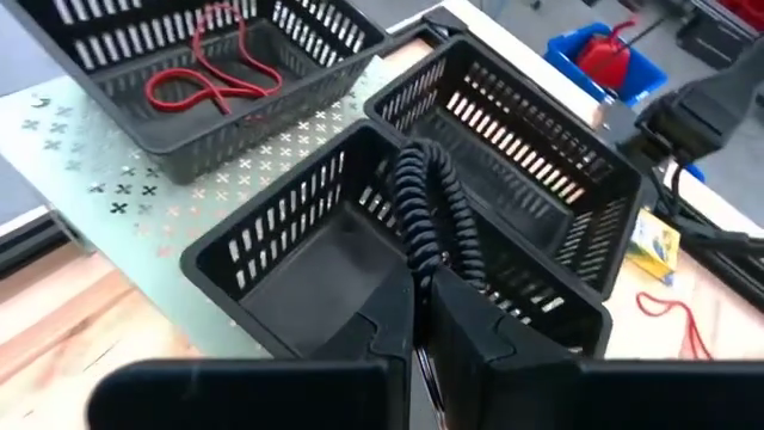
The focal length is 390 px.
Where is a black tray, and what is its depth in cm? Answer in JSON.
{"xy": [542, 172], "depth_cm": 27.6}
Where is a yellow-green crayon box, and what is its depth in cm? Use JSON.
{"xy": [653, 244], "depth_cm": 49.5}
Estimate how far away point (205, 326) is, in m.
0.17
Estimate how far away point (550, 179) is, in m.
0.28
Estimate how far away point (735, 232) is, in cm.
50.6
